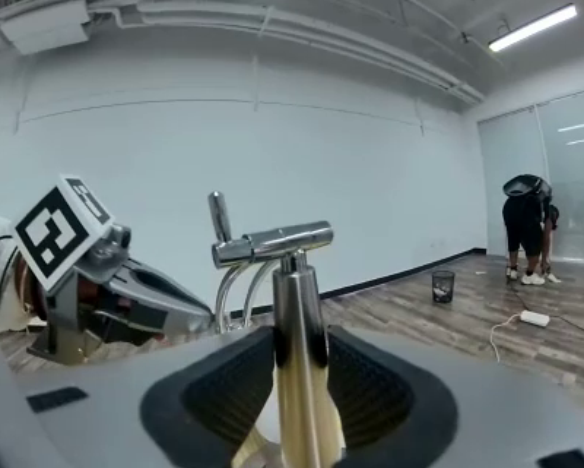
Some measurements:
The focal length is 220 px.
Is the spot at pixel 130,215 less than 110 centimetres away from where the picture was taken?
Nope
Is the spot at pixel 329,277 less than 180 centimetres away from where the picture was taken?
Nope
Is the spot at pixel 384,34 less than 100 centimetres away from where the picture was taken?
Nope
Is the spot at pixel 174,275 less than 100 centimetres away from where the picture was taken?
Nope
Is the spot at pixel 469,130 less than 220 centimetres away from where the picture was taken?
Nope
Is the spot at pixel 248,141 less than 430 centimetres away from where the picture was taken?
Yep
